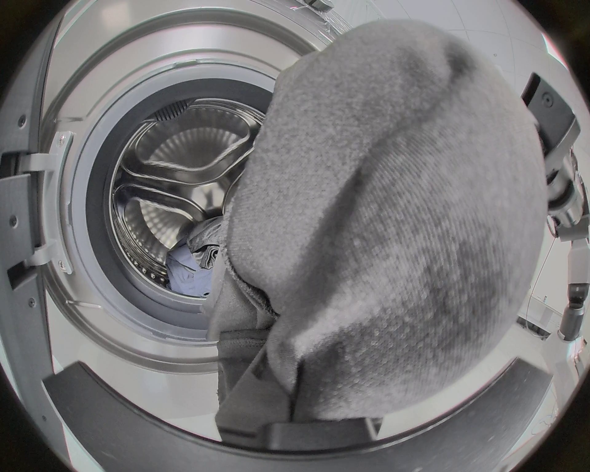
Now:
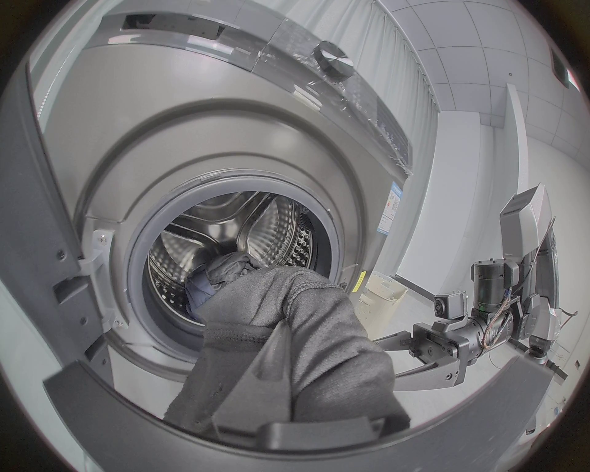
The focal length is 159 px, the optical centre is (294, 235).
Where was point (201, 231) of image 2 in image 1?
[184, 197]
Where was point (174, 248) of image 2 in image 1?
[154, 222]
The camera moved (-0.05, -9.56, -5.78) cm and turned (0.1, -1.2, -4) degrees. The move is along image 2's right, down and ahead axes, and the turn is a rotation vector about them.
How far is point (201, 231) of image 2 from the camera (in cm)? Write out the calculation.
Match in image 1: (184, 197)
Lens distortion: too large to triangulate
Depth by eye: about 39.6 cm
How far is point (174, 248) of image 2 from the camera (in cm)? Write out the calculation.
Match in image 1: (154, 222)
Lens distortion: too large to triangulate
Depth by eye: about 38.4 cm
